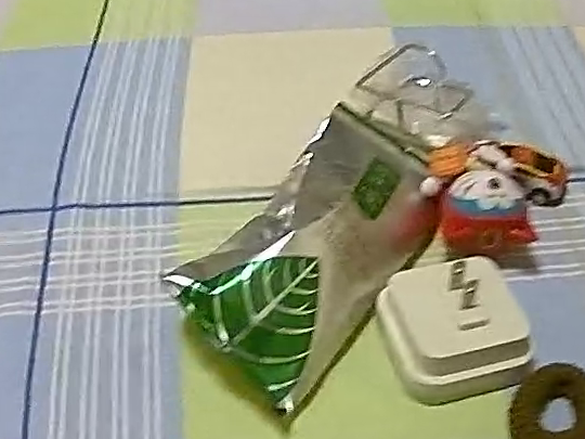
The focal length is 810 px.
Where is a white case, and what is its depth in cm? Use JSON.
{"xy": [454, 337], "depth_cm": 35.4}
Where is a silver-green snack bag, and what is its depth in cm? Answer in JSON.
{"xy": [308, 267], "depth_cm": 36.6}
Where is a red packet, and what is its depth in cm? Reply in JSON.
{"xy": [481, 212], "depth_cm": 40.2}
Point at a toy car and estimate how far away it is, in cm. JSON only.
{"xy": [530, 171], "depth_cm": 45.1}
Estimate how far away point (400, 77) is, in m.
0.489
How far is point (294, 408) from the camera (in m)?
0.353
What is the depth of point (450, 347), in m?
0.351
